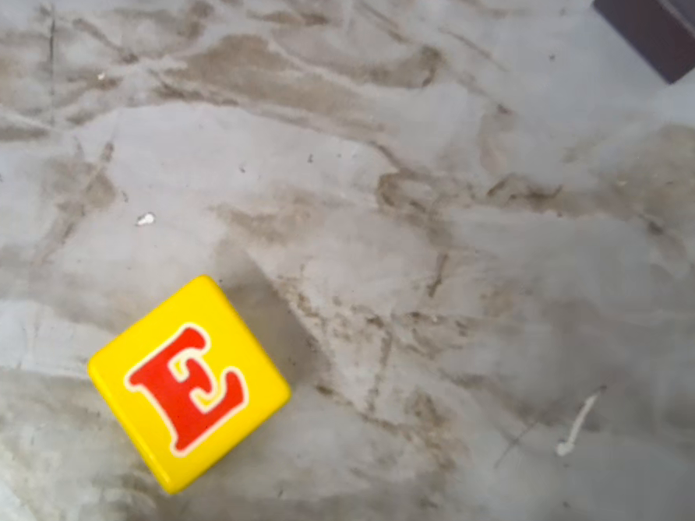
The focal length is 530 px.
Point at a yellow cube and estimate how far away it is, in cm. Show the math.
Location: (188, 381)
Endpoints: (126, 430), (253, 336)
Size in pixels = √((253 − 126)² + (430 − 336)²) = 158 px
Actual size ≈ 2.9 cm
Distance from the camera = focal length × actual size ÷ size in pixels = 530 × 2.9 ÷ 158 = 9.7 cm
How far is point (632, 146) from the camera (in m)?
0.137
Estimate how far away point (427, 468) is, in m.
0.118
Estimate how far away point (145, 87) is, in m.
0.130
